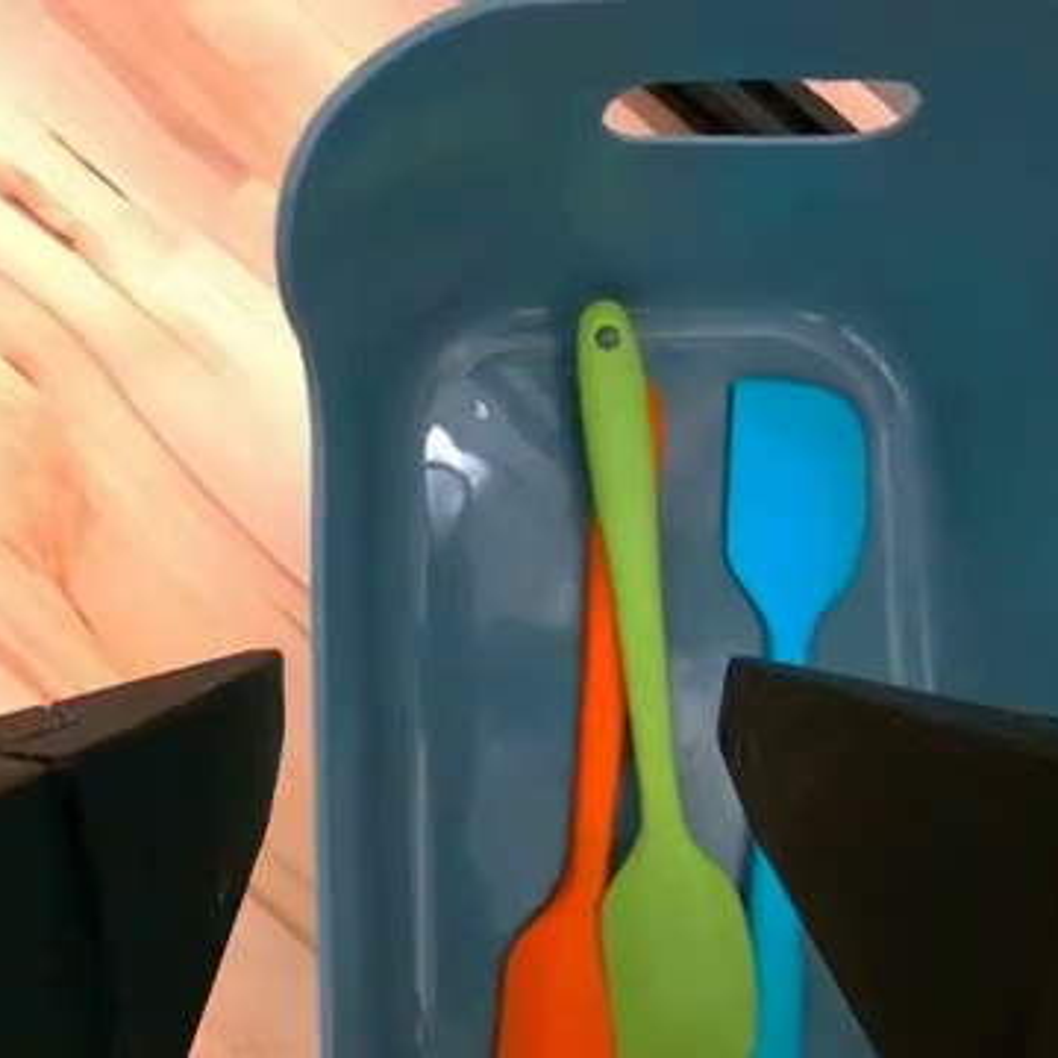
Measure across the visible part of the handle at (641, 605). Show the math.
True size ~ 13.9 cm
Opposite edges: (601, 303), (671, 824)
Size in pixels = sqrt((671 - 601)**2 + (824 - 303)**2) = 526 px
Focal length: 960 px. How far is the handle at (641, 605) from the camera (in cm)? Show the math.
Depth = focal length * true size / size in pixels = 960 * 13.9 / 526 = 25.4 cm
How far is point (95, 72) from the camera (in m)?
0.273
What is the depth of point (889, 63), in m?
0.168
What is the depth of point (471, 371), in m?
0.266
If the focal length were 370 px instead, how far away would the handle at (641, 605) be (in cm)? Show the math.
Depth = focal length * true size / size in pixels = 370 * 13.9 / 526 = 9.8 cm
